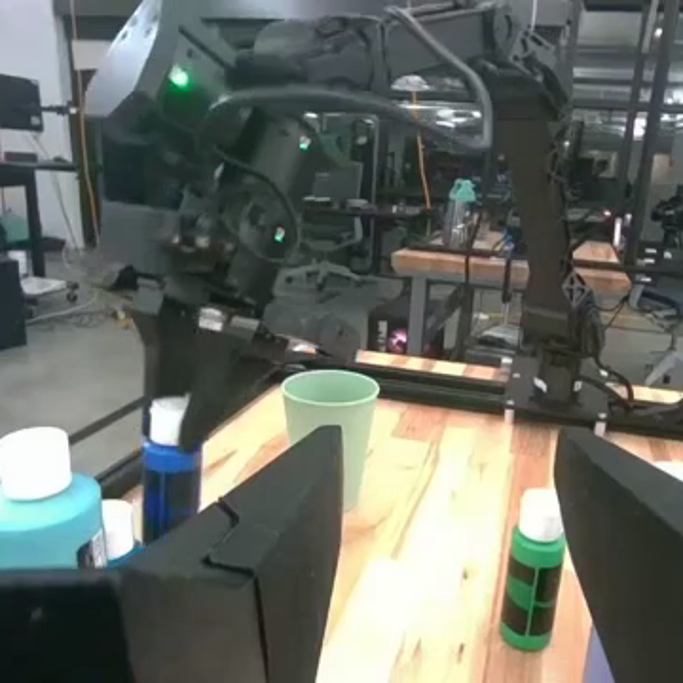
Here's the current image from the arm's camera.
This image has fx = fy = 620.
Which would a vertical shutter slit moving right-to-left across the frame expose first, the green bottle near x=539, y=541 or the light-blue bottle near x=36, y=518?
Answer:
the green bottle
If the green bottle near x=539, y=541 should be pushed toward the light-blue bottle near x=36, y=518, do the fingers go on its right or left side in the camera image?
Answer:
right
